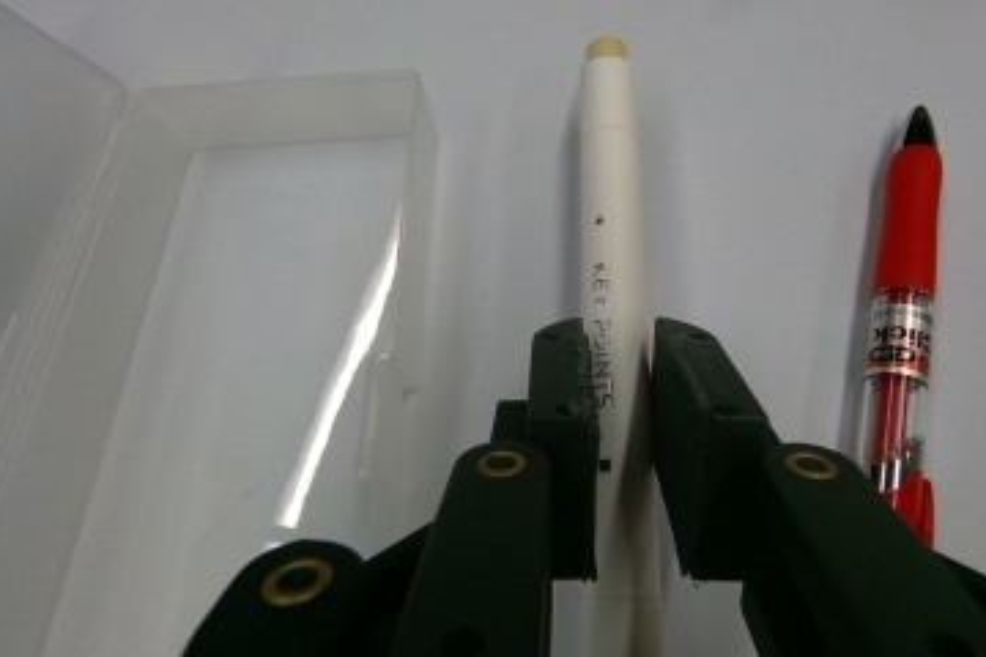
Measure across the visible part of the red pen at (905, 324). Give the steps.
Real size: about 1.1 cm
Edges: (872, 324), (932, 325)
Size in pixels = sqrt((932 - 872)^2 + (325 - 324)^2) = 60 px
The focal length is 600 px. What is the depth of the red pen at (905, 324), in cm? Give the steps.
Depth = focal length * real size / size in pixels = 600 * 1.1 / 60 = 11.0 cm
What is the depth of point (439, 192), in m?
0.151
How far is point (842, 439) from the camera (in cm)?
11.9
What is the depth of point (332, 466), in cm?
12.4
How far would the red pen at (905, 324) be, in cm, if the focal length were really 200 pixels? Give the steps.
Depth = focal length * real size / size in pixels = 200 * 1.1 / 60 = 3.7 cm
